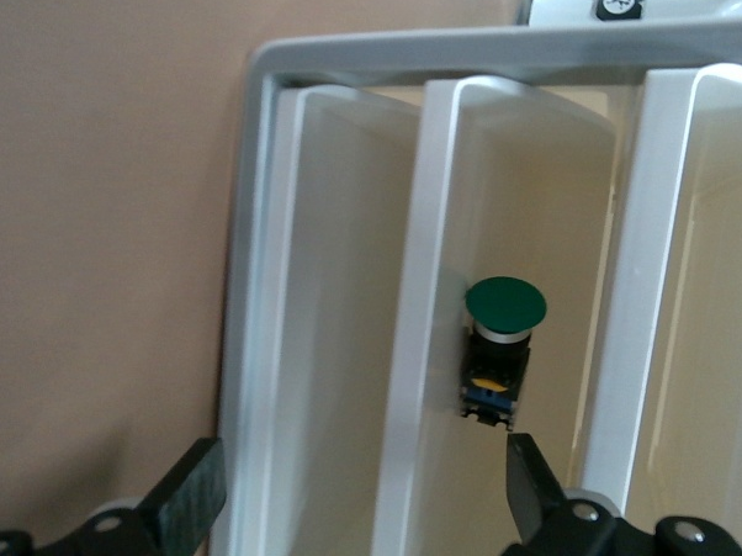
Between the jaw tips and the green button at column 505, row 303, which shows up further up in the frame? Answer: the green button at column 505, row 303
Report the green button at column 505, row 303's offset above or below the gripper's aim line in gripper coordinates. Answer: up: 0.04 meters
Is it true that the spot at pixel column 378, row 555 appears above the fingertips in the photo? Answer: nope
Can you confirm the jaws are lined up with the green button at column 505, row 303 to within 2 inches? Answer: nope
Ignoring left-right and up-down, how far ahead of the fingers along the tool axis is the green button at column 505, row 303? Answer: around 0.07 meters
